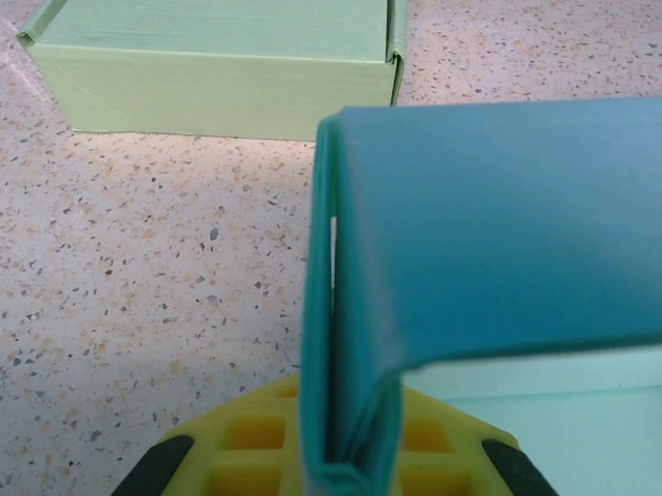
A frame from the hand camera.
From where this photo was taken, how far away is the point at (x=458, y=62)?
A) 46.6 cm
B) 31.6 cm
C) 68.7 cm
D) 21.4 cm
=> D
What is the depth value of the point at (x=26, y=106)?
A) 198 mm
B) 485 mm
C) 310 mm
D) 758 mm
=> A
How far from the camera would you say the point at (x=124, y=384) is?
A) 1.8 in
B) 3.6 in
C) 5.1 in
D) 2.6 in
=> C
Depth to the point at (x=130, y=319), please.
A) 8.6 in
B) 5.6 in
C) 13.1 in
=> B
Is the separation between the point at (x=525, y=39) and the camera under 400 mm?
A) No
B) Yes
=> B
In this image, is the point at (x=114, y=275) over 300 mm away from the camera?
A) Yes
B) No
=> B
